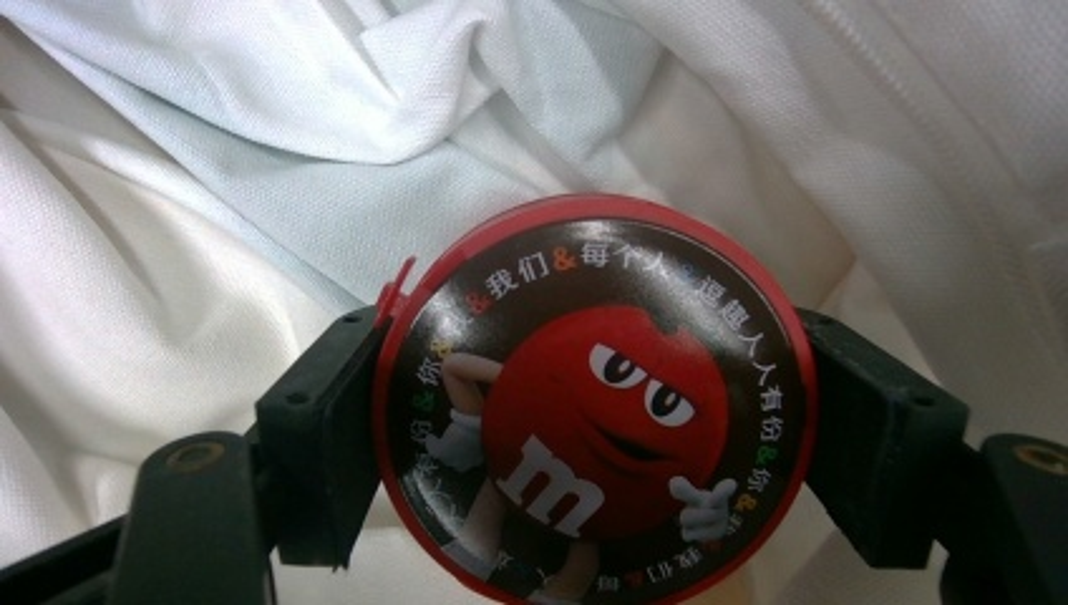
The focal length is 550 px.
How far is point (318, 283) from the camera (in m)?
0.136
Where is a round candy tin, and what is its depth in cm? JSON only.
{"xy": [595, 384], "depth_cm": 6.6}
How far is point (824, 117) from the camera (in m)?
0.095
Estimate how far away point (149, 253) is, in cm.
14.0
